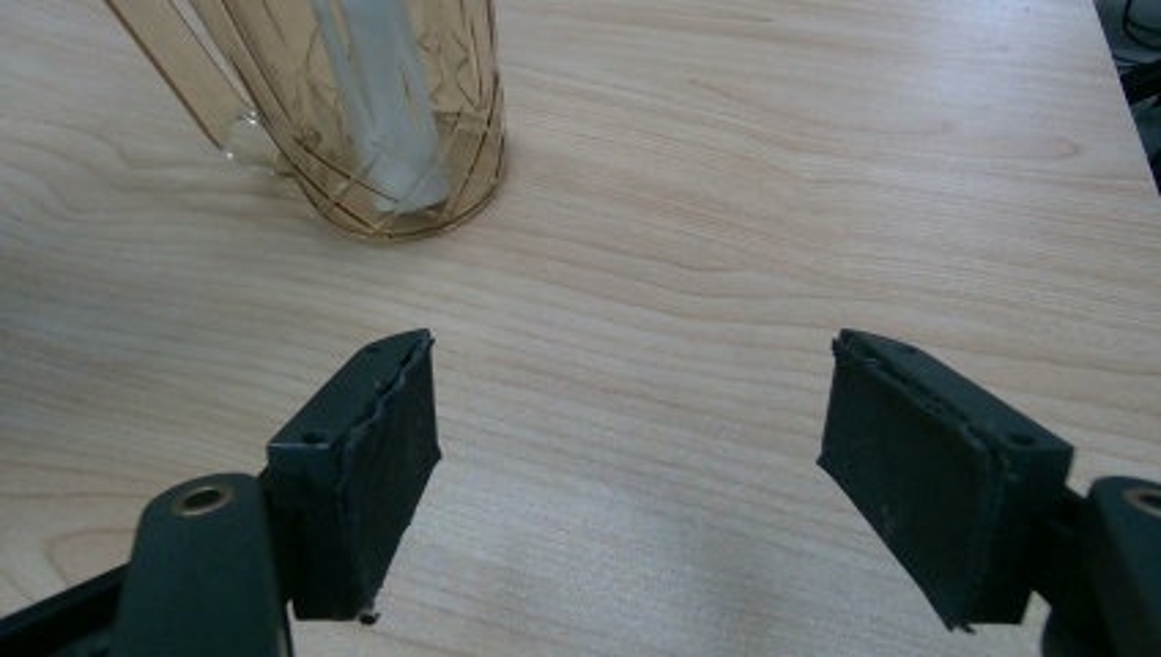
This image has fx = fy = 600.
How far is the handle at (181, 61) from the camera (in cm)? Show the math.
Real span: about 1.4 cm
Edge pixels: (163, 75), (201, 47)
Span in pixels = sqrt((201 - 163)^2 + (75 - 47)^2) = 47 px
Depth = focal length * real span / span in pixels = 600 * 1.4 / 47 = 17.9 cm
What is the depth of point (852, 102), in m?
0.228
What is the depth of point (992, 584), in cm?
6.8
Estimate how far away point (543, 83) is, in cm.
24.1
